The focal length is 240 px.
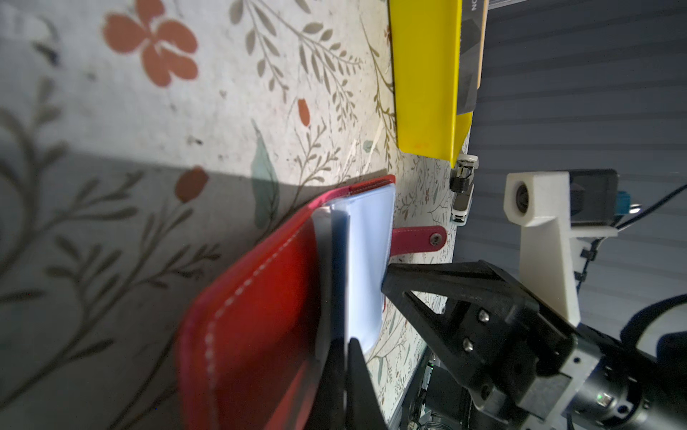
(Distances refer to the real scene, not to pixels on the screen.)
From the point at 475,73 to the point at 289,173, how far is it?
0.148 meters

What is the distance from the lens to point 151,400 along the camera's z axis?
0.198ft

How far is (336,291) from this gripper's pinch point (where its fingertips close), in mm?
21

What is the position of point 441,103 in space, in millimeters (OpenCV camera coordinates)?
(59, -62, 144)

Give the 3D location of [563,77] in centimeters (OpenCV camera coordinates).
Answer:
(49.1, -28.7, 53.5)

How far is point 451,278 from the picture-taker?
0.152 m

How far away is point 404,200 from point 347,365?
0.523ft

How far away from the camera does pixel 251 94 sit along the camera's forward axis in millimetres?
73

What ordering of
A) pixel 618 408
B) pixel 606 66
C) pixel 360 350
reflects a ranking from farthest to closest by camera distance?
pixel 606 66 > pixel 618 408 > pixel 360 350

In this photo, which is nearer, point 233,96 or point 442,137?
point 233,96

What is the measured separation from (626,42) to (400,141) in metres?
0.672

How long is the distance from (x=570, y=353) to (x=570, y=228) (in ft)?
0.201

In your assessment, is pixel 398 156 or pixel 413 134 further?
pixel 398 156

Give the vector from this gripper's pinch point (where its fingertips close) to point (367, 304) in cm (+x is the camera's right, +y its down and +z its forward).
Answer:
(1.5, -0.2, 4.6)

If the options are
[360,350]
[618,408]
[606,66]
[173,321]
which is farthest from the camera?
[606,66]

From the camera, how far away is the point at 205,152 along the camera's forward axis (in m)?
0.064

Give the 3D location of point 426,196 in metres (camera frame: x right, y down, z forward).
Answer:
(0.099, -0.021, 0.285)

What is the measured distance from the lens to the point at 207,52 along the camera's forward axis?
0.061 m

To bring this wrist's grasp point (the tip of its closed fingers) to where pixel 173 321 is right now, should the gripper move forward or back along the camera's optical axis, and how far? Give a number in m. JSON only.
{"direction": "back", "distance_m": 0.033}

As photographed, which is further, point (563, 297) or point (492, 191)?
point (492, 191)

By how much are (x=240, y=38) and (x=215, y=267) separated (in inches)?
2.42

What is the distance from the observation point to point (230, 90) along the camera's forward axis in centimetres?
6.7

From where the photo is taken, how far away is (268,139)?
8.0cm

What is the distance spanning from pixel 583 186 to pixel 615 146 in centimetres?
58.0

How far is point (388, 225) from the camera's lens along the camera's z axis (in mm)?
155

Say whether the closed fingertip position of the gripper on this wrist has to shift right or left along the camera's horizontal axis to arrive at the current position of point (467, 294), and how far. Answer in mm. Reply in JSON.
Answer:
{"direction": "right", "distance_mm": 74}

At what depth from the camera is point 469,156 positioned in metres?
0.403
